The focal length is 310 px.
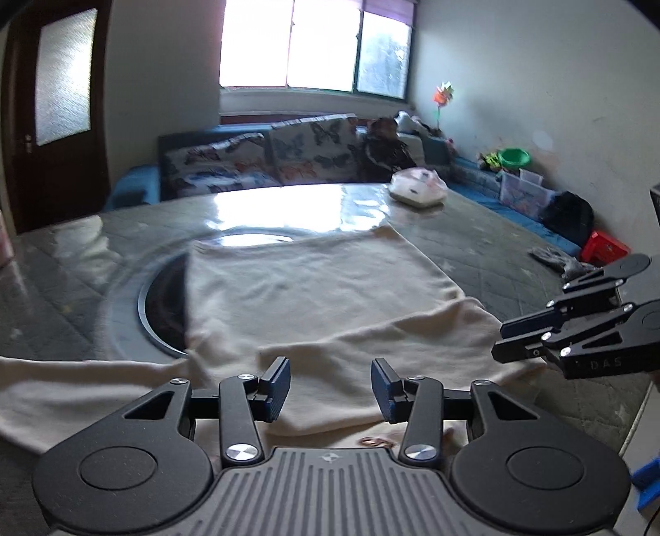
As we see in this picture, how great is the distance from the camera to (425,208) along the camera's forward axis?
1.924 ft

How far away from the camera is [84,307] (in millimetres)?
252

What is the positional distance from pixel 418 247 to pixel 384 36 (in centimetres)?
327.6

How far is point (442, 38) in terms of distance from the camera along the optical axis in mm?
2141

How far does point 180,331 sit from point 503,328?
276 mm

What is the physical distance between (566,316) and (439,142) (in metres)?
2.654

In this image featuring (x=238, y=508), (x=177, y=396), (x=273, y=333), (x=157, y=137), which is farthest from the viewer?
(x=157, y=137)

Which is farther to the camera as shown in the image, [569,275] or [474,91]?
[474,91]

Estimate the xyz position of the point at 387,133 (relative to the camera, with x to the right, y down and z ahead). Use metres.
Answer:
(0.383, -1.084, 1.903)

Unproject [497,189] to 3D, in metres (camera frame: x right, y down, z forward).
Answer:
(1.247, -0.761, 1.989)

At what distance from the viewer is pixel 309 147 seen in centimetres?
179.4

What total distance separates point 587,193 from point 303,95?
2430 millimetres

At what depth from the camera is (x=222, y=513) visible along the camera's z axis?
4.1cm

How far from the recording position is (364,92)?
8.696ft

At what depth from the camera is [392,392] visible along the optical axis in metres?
0.103

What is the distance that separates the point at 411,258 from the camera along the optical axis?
0.375 meters

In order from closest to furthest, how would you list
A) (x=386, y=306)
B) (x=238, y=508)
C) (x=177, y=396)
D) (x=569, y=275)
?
(x=238, y=508), (x=177, y=396), (x=386, y=306), (x=569, y=275)

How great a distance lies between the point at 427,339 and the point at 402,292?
0.078 m

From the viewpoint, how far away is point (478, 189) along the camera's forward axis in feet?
7.069

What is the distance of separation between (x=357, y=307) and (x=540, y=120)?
2.436 meters

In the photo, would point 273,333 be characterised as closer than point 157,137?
Yes

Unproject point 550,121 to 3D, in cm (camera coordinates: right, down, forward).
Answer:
(161.4, -125.1, 158.2)

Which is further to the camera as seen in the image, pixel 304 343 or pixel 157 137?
pixel 157 137
